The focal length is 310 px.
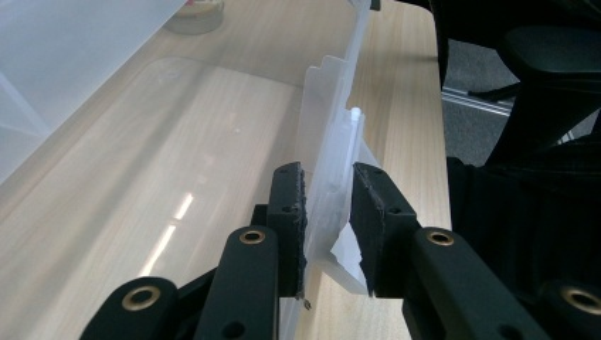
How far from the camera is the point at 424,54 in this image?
0.350m

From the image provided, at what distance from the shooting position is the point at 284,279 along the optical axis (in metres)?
0.077

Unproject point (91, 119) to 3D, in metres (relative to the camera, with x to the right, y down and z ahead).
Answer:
(-0.166, -0.040, 0.242)

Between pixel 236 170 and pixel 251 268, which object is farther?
pixel 236 170

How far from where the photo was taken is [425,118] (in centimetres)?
28.9

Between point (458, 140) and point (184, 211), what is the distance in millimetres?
1213

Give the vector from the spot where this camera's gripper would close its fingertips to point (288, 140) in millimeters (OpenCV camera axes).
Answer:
(-20, -31, 139)

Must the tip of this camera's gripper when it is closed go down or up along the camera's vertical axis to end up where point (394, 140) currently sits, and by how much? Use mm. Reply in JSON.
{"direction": "up", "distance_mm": 33}

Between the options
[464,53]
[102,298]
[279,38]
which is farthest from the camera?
[464,53]

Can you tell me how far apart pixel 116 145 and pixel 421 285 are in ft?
0.774

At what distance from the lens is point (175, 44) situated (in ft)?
1.015

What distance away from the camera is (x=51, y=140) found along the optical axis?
226 mm

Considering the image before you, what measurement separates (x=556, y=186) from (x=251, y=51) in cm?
35.2

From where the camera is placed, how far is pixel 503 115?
4.293ft

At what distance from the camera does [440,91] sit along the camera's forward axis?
1.034ft

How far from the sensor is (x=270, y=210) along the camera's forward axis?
75 mm

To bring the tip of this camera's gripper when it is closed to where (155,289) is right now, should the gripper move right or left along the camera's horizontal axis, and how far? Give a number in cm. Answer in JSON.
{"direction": "left", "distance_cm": 3.7}

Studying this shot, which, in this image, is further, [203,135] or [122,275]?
[203,135]

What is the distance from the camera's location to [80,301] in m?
0.169

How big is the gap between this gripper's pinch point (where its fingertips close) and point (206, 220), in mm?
119

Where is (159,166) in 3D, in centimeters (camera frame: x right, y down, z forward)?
(-10.3, -0.3, 22.4)

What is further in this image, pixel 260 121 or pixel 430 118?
pixel 430 118

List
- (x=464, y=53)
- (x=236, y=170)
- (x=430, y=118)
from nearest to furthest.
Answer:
(x=236, y=170), (x=430, y=118), (x=464, y=53)

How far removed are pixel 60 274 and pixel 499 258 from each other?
344 millimetres

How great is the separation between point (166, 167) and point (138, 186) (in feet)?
0.075

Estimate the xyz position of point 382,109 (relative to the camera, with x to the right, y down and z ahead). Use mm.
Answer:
(76, -57, 289)

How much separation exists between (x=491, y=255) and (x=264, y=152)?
0.778 ft
